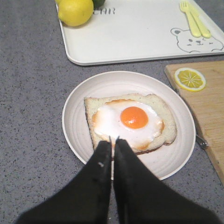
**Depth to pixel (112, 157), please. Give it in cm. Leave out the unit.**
29.0

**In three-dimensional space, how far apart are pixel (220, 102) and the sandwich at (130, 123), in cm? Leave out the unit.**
17.8

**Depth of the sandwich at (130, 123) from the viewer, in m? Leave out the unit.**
0.335

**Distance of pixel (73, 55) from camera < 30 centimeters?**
Nope

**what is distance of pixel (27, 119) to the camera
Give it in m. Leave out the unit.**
0.349

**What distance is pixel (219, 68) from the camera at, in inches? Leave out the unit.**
18.0

